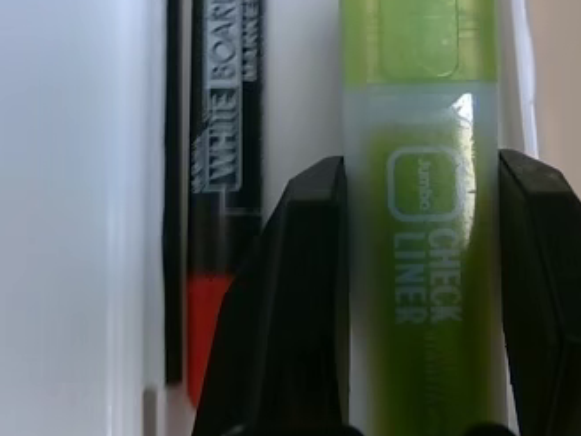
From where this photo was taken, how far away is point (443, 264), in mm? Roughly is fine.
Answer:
101mm
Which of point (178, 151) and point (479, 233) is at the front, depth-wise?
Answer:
point (479, 233)
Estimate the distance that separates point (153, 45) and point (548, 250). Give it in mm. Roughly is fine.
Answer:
116mm
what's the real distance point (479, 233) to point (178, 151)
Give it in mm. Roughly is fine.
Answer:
87mm
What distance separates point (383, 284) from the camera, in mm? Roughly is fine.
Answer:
103mm
